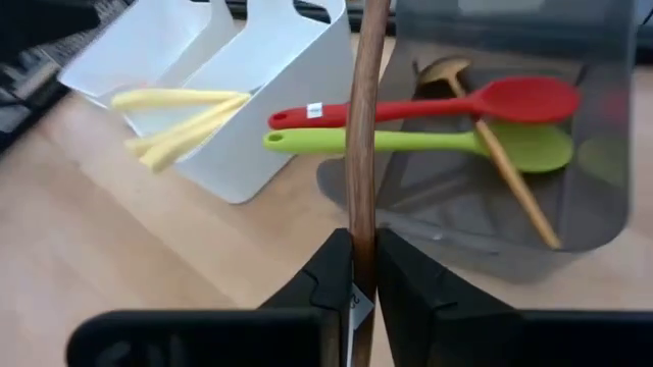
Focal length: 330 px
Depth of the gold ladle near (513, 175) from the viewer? approx. 212 millimeters
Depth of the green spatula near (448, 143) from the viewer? approx. 220 millimeters
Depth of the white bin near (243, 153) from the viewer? approx. 266 millimeters
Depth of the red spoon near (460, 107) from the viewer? approx. 219 millimeters
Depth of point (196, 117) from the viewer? approx. 270 millimeters
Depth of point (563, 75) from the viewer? approx. 239 millimeters
